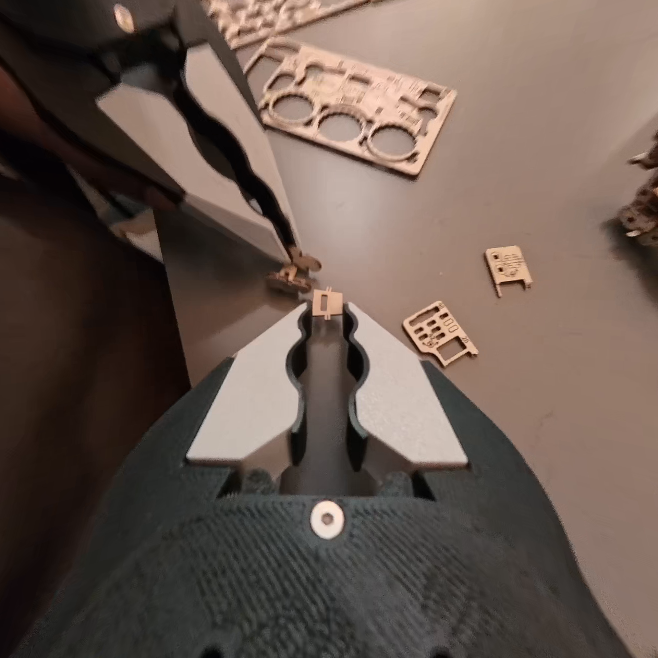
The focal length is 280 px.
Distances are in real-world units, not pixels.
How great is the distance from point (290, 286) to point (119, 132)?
9.6 centimetres

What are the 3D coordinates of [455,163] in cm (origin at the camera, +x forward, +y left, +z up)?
(20.1, -9.2, 12.1)

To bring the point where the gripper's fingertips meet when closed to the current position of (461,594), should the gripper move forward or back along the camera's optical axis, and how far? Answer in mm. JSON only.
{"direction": "back", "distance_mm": 111}

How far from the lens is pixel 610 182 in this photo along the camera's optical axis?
0.194 meters

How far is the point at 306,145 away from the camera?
0.207 m

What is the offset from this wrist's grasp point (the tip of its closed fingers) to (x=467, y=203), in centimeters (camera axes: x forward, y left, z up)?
(3.8, -9.6, 7.3)

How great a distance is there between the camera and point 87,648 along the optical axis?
3.7cm

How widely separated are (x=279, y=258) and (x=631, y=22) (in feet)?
1.251

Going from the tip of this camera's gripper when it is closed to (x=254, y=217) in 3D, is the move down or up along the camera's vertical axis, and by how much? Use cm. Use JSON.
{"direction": "up", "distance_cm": 4.4}

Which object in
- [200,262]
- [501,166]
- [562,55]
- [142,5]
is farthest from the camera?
[562,55]

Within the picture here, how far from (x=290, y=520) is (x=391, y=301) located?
5.48 inches

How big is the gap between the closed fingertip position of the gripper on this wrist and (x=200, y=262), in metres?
0.092

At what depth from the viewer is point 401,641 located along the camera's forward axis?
0.038 meters

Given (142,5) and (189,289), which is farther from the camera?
(189,289)

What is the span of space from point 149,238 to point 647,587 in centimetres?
42.0

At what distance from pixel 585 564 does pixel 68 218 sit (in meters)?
0.342

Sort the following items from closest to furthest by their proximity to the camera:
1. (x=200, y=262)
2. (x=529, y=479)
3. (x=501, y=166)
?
(x=529, y=479) → (x=200, y=262) → (x=501, y=166)

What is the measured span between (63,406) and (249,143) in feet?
0.521

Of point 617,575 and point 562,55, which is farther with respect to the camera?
point 562,55

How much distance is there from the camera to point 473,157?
0.663 feet

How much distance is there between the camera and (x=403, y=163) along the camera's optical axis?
0.642 ft

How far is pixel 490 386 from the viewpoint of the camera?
15.5cm

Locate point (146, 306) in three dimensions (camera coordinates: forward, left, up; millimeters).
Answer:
(173, 115, 14)

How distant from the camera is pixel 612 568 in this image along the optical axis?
0.426ft

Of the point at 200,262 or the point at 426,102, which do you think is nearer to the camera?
the point at 200,262

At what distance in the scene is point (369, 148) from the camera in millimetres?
203

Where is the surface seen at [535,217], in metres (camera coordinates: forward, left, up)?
(0.187, -0.140, 0.075)
